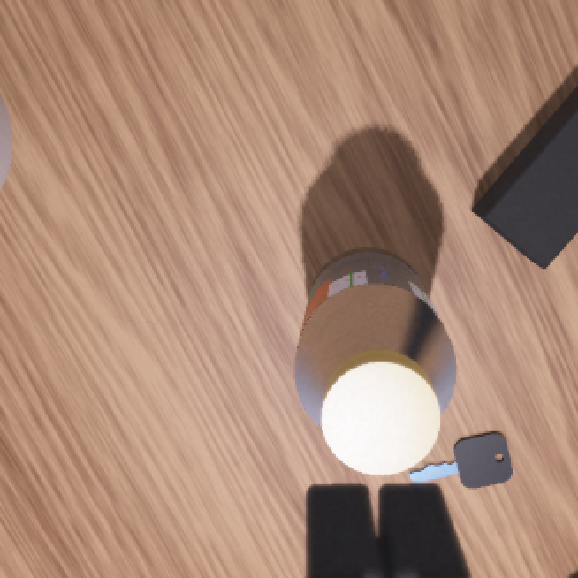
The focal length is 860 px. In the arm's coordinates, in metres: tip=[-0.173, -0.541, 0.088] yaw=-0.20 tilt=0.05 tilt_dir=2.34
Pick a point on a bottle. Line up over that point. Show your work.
Bottle: at (373, 361)
Where the gripper would land: (358, 336)
Gap right in the picture ≈ 0.003 m
Gap up in the picture ≈ 0.000 m
Picture right, in the arm's axes = (cos(yaw), sin(yaw)) = (cos(-0.20), sin(-0.20)) = (0.980, -0.199)
Picture up, in the arm's axes = (-sin(yaw), cos(yaw)) = (0.199, 0.980)
Move = gap right × picture right + gap up × picture up = 0.003 × (0.980, -0.199) + 0.000 × (0.199, 0.980) = (0.003, -0.001) m
Goal = tip + move = (-0.173, -0.541) + (0.003, -0.001) = (-0.170, -0.542) m
Distance to move = √(0.003² + (-0.001)²) = 0.003 m
Lined up to begin with (within 0.02 m)? 0.003 < 0.02, so yes
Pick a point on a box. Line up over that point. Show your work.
Box: at (568, 170)
Where the gripper would land: (358, 336)
Gap right in the picture ≈ 0.077 m
Gap up in the picture ≈ 0.041 m
Picture right, in the arm's axes = (cos(yaw), sin(yaw)) = (cos(-0.20), sin(-0.20)) = (0.980, -0.199)
Picture up, in the arm's axes = (-sin(yaw), cos(yaw)) = (0.199, 0.980)
Move = gap right × picture right + gap up × picture up = 0.077 × (0.980, -0.199) + 0.041 × (0.199, 0.980) = (0.084, 0.025) m
Goal = tip + move = (-0.173, -0.541) + (0.084, 0.025) = (-0.089, -0.516) m
Distance to move = √(0.084² + 0.025²) = 0.088 m
Lined up to begin with (within 0.02 m)? 0.088 ≥ 0.02, so no
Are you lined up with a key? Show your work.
Key: at (474, 462)
Where the gripper would land: (358, 336)
Gap right in the picture ≈ 0.052 m
Gap up in the picture ≈ -0.083 m
Picture right, in the arm's axes = (cos(yaw), sin(yaw)) = (cos(-0.20), sin(-0.20)) = (0.980, -0.199)
Picture up, in the arm's axes = (-sin(yaw), cos(yaw)) = (0.199, 0.980)
Move = gap right × picture right + gap up × picture up = 0.052 × (0.980, -0.199) + (-0.083) × (0.199, 0.980) = (0.034, -0.092) m
Goal = tip + move = (-0.173, -0.541) + (0.034, -0.092) = (-0.139, -0.633) m
Distance to move = √(0.034² + (-0.092)²) = 0.098 m
Lined up (within 0.02 m)? 0.098 ≥ 0.02, so no
